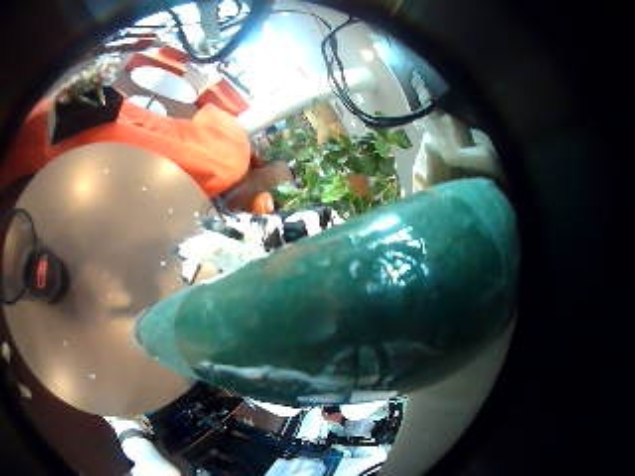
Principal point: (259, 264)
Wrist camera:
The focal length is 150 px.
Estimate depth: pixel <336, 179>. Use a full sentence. The range from the camera to pixel <336, 179> is 85.4 cm.
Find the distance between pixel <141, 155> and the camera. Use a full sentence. Pixel <141, 155> sits 38.0 cm from the camera.
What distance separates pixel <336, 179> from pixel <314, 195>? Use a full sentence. Pixel <336, 179> and pixel <314, 195> sit about 21.6 cm from each other.
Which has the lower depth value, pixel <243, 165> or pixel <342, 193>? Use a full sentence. Between pixel <243, 165> and pixel <342, 193>, the one closer to the camera is pixel <342, 193>.
